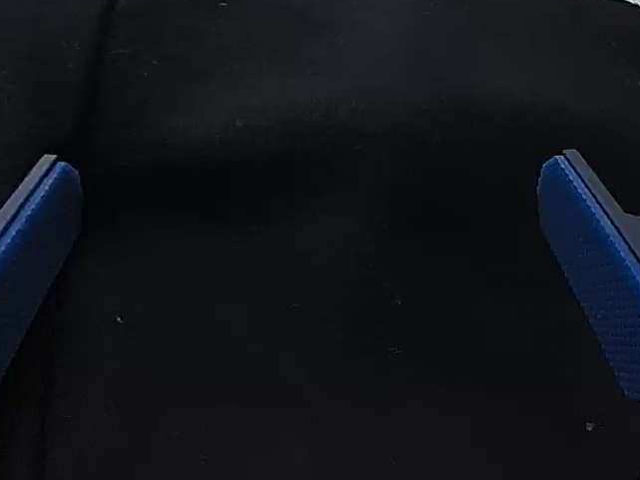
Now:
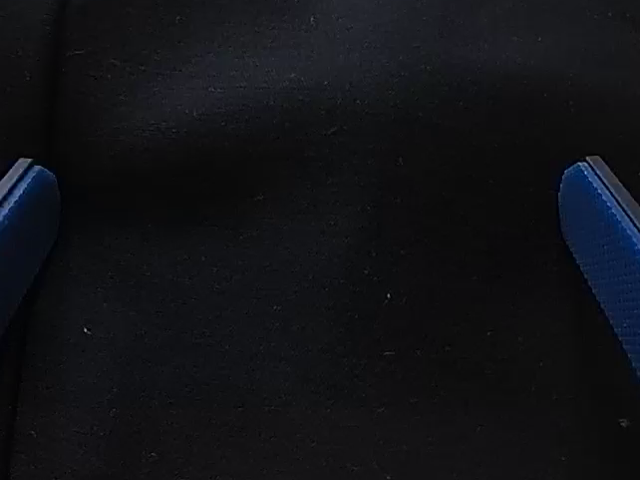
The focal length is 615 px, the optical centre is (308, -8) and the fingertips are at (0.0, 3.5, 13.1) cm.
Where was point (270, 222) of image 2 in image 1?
[294, 226]
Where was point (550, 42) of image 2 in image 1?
[553, 74]
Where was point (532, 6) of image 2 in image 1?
[537, 38]
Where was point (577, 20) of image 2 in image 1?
[579, 54]
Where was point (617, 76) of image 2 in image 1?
[612, 109]
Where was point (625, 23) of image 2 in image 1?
[622, 58]
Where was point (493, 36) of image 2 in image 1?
[501, 66]
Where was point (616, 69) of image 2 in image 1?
[611, 102]
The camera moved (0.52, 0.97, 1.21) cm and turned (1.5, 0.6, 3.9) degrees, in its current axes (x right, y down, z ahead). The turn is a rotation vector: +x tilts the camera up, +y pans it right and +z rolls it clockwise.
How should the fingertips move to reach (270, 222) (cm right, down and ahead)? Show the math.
Match in image 1: (294, 226)
Lens distortion: small
With the camera's turn undone = (294, 226) rotated by (-1.5, -0.6, -3.9) degrees = (304, 245)
Shift in x = 304 - 270 = 34 px
Pixels from centre = 304 - 308 = -4 px
Depth = (focal length · move right - pixels from centre · move ahead) / shift = (615 · 0.52 - (-4) · 1.21) / 34 = (319.8 - (-4.84)) / 34 = 324.64 / 34 = 9.5 cm
Right of the camera ≈ -0.6 cm
Down from the camera ≈ 3.8 cm
From the fingertips = (right, down, depth) - fingertips = (-0.6, 3.8, 9.5) - (0.0, 3.5, 13.1) = (-0.6, 0.3, -3.6) cm
Between the fingers? maybe
